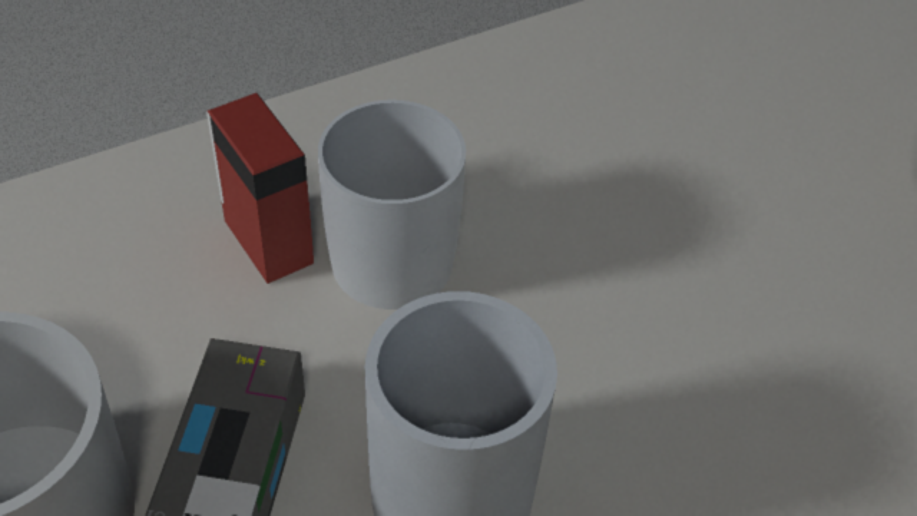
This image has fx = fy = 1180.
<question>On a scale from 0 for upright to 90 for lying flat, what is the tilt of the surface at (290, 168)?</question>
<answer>1 deg.</answer>
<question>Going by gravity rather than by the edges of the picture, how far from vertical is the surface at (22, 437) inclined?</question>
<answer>90 deg.</answer>
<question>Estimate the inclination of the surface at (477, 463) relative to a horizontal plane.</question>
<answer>90 deg.</answer>
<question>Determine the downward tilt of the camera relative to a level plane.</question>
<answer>49 deg.</answer>
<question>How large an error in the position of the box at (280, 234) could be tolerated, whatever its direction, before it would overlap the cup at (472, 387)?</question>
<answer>8.0 cm.</answer>
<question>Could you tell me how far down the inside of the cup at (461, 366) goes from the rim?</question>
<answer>6.3 cm.</answer>
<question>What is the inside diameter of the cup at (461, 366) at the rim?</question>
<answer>4.5 cm.</answer>
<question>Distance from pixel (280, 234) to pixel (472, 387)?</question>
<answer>9.2 cm.</answer>
